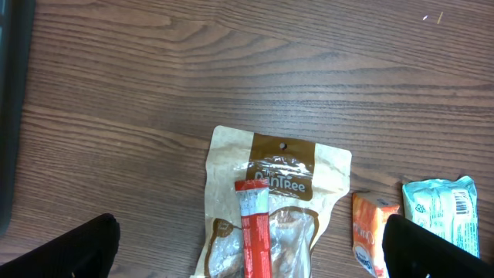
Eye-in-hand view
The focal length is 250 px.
Is the snack bag at (304, 167) less than 76 mm away from the gripper tips or not? Write 1 for yes and 0 for no.
=> 0
